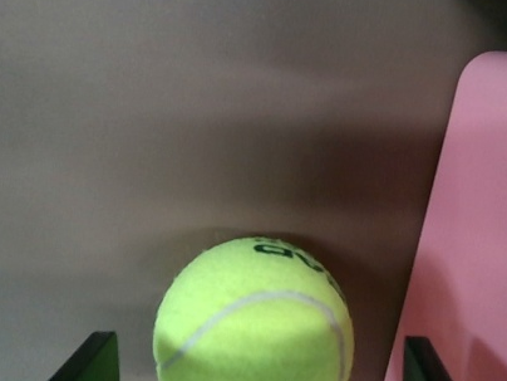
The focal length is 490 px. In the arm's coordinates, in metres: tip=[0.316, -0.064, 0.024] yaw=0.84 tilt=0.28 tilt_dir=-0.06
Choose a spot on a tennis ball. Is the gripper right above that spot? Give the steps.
Tennis ball: at (256, 343)
Spot straight below the gripper: (264, 346)
Gap right in the image ≈ -0.005 m
Gap up in the image ≈ 0.019 m
Image right, in the arm's axes = (cos(yaw), sin(yaw)) = (cos(0.84), sin(0.84)) = (0.667, 0.745)
Image up, in the arm's axes = (-sin(yaw), cos(yaw)) = (-0.745, 0.667)
Move = gap right × image right + gap up × image up = -0.005 × (0.667, 0.745) + 0.019 × (-0.745, 0.667) = (-0.017, 0.009) m
Target = tip + move = (0.316, -0.064) + (-0.017, 0.009) = (0.299, -0.055) m
Length of the move = √((-0.017)² + 0.009²) = 0.019 m
Lined up (within 0.02 m)? 0.019 < 0.02, so yes
